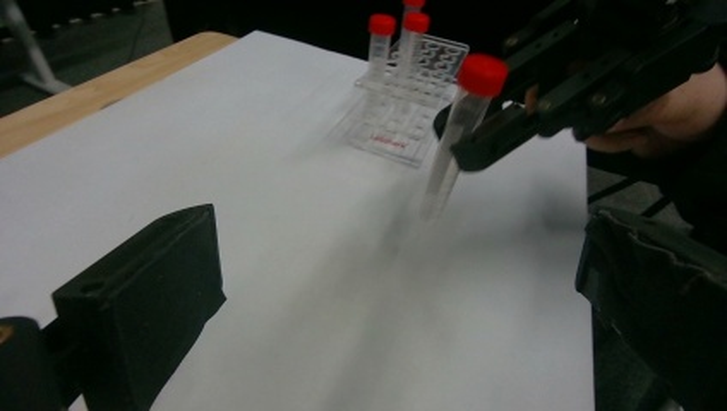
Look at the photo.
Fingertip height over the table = 14.8 centimeters
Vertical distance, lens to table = 23.2 centimeters
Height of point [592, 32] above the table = 17.3 centimeters
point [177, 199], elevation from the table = 0.0 centimeters
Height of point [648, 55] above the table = 17.7 centimeters
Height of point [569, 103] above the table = 15.5 centimeters
